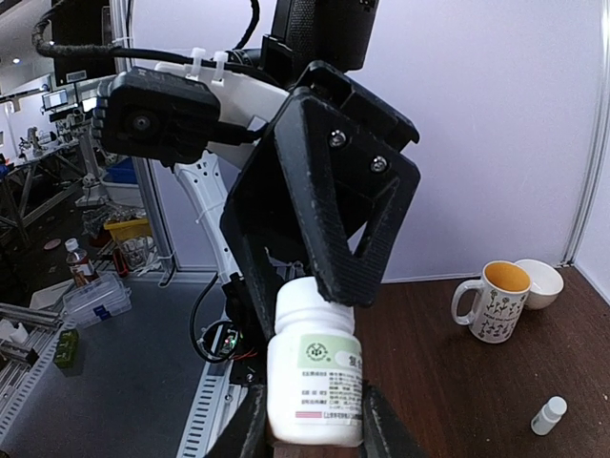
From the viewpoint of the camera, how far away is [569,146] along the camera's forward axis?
556 millimetres

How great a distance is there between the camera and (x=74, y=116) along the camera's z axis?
306.1 centimetres

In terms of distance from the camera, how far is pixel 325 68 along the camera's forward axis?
127mm

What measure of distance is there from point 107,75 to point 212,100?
2.340ft

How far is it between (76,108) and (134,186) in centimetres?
374.9

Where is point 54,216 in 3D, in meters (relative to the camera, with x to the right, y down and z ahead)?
(-3.010, -0.125, 2.995)

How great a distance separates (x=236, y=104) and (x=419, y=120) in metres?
0.495

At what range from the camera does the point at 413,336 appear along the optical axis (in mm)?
516

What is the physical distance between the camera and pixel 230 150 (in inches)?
6.36

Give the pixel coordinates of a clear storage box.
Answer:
(95, 298)

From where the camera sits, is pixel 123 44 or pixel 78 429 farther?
pixel 123 44

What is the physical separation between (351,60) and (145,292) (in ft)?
2.166

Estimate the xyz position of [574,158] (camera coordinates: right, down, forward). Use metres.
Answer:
(0.616, -0.158, 0.568)

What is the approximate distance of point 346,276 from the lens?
3.79 inches

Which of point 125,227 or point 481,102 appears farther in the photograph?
point 125,227

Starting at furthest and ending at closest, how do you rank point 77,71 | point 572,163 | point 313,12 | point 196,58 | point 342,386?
point 572,163 → point 77,71 → point 313,12 → point 196,58 → point 342,386

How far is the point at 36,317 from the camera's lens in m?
0.542

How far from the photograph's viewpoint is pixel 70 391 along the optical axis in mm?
400
